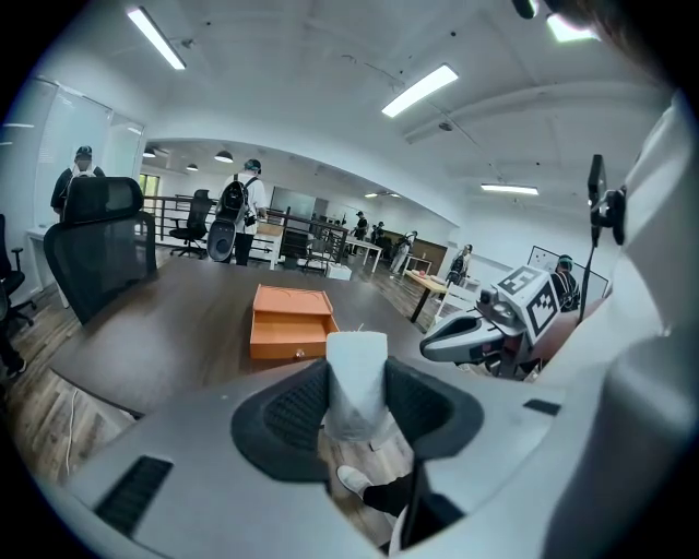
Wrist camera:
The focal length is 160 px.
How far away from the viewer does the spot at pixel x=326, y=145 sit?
101.7 inches
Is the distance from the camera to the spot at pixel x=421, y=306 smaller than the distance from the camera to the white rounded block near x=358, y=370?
no
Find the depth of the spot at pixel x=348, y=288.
38.5 inches
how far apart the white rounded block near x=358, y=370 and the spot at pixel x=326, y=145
142.4 inches
